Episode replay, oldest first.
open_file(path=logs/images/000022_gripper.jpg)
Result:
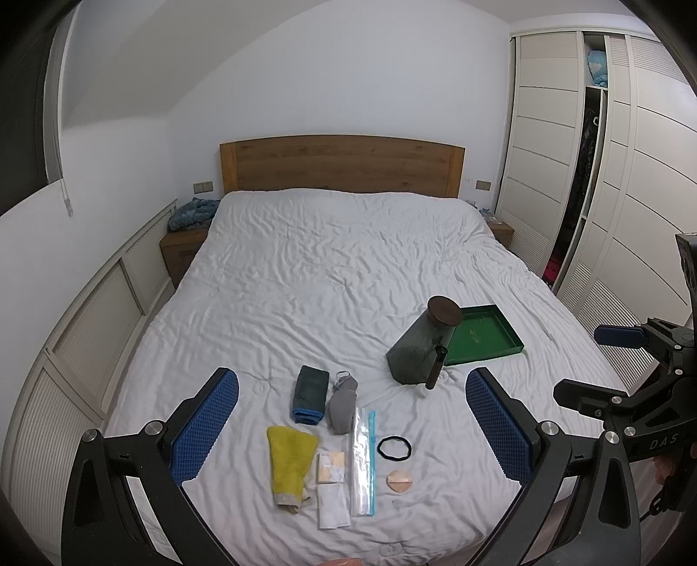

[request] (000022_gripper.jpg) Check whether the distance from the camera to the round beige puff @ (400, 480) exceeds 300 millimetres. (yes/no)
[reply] Yes
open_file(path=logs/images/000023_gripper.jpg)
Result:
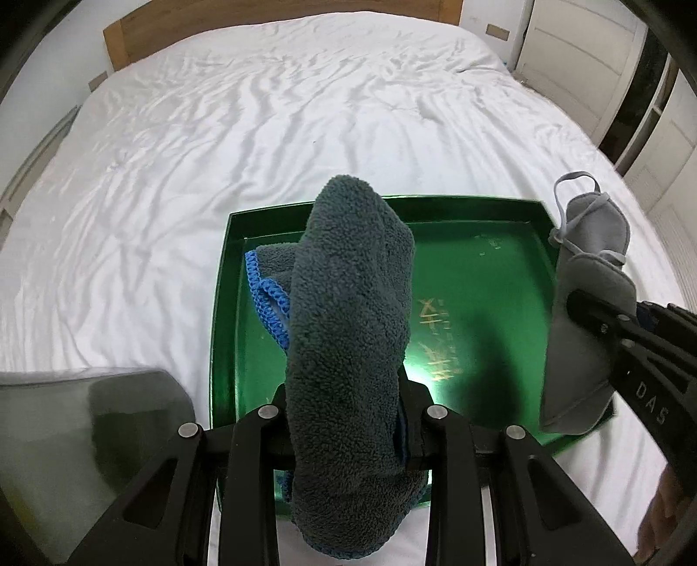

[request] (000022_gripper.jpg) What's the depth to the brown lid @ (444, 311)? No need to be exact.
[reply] 600 millimetres
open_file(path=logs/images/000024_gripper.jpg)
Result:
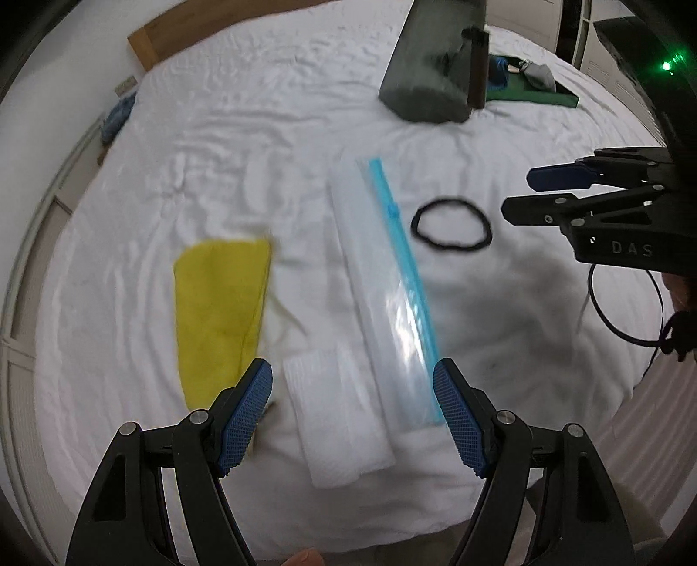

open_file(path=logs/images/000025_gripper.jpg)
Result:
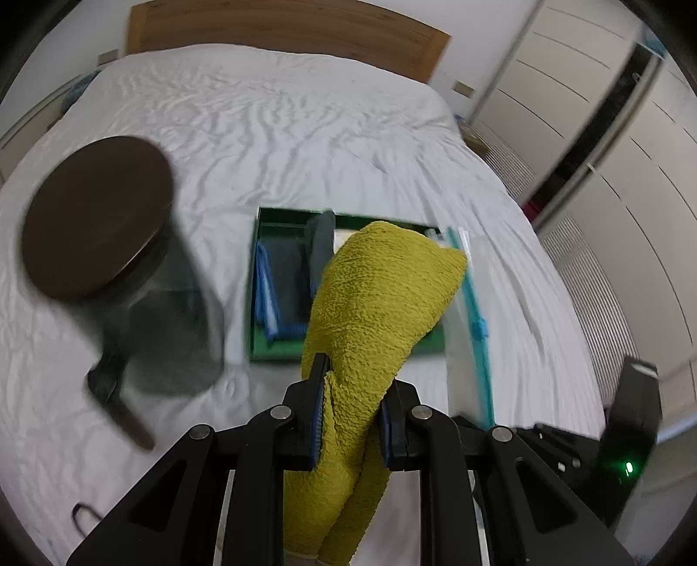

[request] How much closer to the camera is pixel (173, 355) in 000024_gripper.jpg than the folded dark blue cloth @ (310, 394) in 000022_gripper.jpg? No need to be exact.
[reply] 363 millimetres
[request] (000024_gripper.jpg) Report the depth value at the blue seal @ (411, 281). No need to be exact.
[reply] 221 millimetres
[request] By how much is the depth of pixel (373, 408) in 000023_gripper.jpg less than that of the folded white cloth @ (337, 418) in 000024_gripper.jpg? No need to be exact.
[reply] 110 millimetres
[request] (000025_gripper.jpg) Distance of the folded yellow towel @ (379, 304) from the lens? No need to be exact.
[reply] 112 millimetres
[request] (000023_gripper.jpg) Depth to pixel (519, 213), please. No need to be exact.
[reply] 223 millimetres
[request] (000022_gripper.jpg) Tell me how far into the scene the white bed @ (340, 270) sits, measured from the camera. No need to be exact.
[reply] 1110 millimetres
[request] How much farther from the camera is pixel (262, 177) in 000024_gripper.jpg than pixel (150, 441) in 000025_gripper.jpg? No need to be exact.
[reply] 108 millimetres
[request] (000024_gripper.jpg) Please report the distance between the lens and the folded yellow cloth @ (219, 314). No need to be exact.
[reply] 221 millimetres
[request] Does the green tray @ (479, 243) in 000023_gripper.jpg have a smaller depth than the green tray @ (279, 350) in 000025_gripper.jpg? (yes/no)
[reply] Yes
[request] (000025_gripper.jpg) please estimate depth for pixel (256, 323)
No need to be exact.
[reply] 292 millimetres
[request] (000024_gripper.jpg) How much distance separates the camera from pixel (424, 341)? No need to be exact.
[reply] 203 millimetres
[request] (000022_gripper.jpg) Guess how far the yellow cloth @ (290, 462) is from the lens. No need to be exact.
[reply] 464 millimetres
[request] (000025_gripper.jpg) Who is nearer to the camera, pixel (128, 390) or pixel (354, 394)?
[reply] Pixel (354, 394)
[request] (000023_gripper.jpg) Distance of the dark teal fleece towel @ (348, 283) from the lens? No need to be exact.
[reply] 73 millimetres
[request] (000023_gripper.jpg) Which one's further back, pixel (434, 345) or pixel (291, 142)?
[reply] Pixel (291, 142)
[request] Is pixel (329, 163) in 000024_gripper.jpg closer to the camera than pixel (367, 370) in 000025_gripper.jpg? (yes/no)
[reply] No
